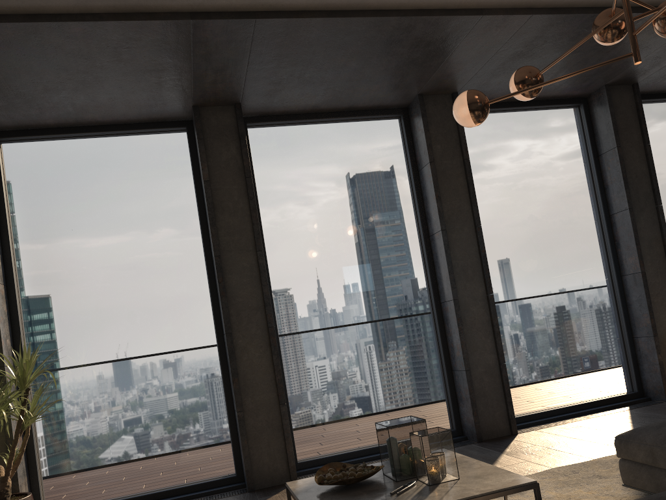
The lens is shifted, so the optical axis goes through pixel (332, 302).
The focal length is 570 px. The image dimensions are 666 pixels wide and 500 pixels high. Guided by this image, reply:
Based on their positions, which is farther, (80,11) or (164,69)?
(164,69)

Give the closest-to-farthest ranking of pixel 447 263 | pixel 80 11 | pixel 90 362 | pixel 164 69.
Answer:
pixel 80 11
pixel 164 69
pixel 90 362
pixel 447 263

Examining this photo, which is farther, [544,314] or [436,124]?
[544,314]

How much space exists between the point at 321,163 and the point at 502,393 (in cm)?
252

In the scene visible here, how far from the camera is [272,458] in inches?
173

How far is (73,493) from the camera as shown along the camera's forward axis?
4.30 metres

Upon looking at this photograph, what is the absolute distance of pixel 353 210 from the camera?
198 inches

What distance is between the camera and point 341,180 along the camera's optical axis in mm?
5039

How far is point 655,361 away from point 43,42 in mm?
5453

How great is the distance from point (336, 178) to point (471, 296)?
1555 mm

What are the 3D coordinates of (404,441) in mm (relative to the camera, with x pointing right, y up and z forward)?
(339, -657, 2732)

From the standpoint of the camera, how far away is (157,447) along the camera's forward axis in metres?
4.47

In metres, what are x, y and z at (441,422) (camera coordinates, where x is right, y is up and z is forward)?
(0.95, -1.05, 5.03)

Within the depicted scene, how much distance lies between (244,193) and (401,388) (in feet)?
6.91

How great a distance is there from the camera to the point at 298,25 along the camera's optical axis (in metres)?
3.61

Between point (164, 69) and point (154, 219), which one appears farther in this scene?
point (154, 219)

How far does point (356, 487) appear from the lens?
273 cm

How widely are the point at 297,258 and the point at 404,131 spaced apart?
154 cm

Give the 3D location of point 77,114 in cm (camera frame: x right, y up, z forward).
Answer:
(-193, 142, 434)

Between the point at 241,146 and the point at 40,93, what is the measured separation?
143 cm

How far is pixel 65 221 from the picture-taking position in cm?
448

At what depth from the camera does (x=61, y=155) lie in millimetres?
4518

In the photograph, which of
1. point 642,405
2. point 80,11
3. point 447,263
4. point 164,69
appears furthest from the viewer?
point 642,405
